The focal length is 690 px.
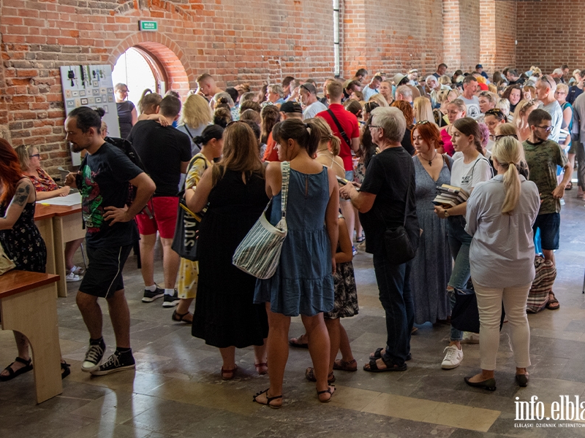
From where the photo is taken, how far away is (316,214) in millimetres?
3692

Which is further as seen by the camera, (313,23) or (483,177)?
(313,23)

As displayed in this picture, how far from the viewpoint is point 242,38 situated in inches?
462

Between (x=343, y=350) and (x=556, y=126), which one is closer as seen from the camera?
(x=343, y=350)

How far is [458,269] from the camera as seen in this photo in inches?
177

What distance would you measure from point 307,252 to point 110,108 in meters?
6.00

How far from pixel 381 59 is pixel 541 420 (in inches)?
524

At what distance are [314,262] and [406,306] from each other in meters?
0.94

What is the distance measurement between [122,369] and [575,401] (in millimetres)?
2732

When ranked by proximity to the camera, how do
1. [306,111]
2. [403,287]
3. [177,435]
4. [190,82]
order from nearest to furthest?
[177,435] → [403,287] → [306,111] → [190,82]

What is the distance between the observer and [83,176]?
14.1 feet

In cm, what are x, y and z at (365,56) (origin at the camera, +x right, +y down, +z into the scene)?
(162, -361, 1533)

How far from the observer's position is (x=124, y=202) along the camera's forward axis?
14.1 feet

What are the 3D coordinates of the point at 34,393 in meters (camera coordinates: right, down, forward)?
(-1.55, 1.05, 4.17)

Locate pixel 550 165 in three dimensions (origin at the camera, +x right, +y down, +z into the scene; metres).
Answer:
(1.98, -0.41, 5.26)

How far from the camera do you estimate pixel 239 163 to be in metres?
3.93

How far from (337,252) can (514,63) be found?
21973mm

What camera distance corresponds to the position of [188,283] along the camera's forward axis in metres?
5.14

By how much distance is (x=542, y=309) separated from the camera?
211 inches

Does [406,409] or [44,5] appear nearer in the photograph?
[406,409]

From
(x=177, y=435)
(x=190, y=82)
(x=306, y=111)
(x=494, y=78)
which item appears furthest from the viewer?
(x=494, y=78)

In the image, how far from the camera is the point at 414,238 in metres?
4.33

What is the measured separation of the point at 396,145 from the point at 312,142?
704 millimetres
